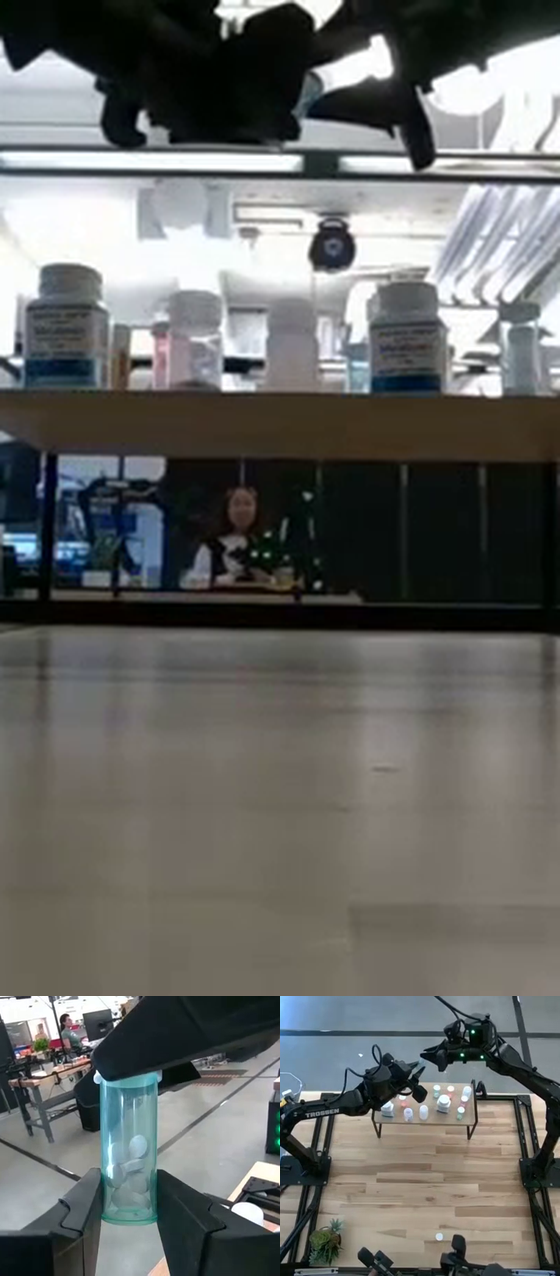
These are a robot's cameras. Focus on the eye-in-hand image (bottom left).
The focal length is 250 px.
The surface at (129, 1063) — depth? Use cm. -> about 8.7 centimetres
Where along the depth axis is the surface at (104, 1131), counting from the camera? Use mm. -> about 98 millimetres
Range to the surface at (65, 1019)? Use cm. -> about 388.0 centimetres
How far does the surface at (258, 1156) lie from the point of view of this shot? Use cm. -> about 227.6 centimetres
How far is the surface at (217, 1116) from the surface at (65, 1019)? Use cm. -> about 274.6 centimetres
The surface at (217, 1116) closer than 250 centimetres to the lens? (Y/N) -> N
